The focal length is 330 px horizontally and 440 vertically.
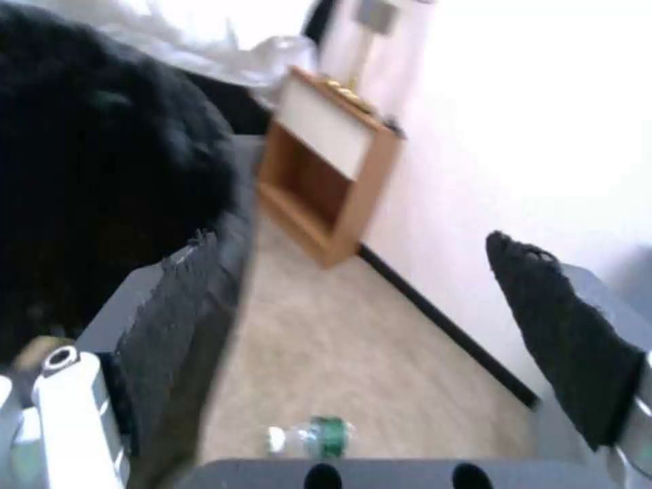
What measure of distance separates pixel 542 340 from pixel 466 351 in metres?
1.373

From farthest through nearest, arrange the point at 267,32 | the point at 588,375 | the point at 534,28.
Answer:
1. the point at 534,28
2. the point at 267,32
3. the point at 588,375

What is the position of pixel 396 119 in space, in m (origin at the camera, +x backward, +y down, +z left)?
(-1.412, -0.401, -0.297)

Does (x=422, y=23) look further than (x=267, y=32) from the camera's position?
Yes

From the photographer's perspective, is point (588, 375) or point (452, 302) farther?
point (452, 302)

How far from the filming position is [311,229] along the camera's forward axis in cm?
128.5

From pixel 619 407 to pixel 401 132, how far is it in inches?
51.92

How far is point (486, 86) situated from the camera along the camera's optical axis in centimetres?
124.4

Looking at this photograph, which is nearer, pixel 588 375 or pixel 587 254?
pixel 588 375

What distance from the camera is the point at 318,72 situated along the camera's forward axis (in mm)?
1543

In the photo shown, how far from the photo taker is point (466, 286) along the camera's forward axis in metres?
1.321

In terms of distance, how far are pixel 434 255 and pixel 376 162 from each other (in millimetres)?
390

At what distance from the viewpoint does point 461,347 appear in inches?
52.72

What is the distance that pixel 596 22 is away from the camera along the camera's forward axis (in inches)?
42.60

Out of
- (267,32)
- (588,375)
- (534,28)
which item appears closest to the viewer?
(588,375)

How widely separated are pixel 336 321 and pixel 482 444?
0.496 m

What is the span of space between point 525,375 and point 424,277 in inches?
17.95

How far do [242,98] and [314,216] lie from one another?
0.448 m

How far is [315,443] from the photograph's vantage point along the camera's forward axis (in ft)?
2.044

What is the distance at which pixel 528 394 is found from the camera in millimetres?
1240

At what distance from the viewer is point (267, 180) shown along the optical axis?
4.557 feet

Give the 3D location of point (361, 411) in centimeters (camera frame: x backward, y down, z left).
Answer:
(-81.1, 30.5, -8.5)

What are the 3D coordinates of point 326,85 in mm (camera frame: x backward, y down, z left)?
(-1198, -433, 3)
